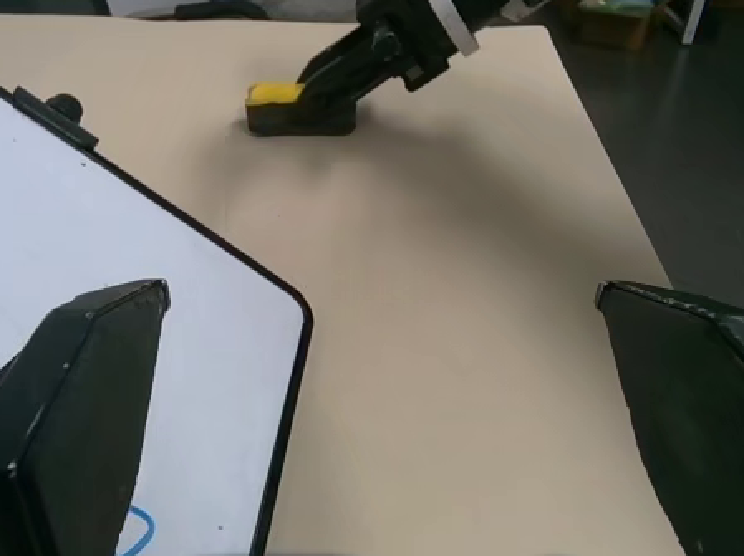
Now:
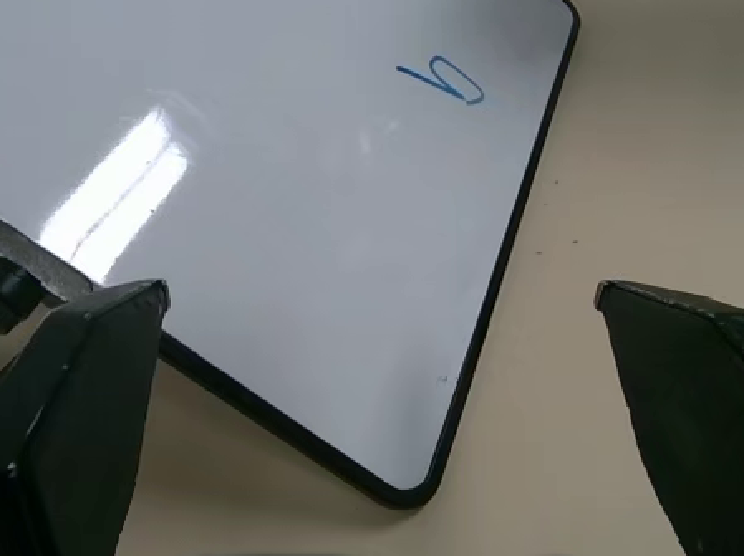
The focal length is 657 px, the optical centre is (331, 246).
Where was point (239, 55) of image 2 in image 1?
out of view
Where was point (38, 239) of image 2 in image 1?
out of view
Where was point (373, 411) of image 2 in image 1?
out of view
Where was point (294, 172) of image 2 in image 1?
out of view
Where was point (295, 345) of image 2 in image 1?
out of view
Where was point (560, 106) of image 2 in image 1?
[287, 471]
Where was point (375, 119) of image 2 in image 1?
out of view
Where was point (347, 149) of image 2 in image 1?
out of view
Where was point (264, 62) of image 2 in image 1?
out of view
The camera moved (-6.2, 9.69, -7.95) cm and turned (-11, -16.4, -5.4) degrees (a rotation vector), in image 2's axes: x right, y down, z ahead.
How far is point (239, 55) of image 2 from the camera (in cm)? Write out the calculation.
In image 1: out of view, so can't triangulate
Estimated depth: about 21.4 cm
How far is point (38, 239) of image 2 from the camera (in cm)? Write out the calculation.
In image 1: out of view, so can't triangulate
Estimated depth: about 15.7 cm
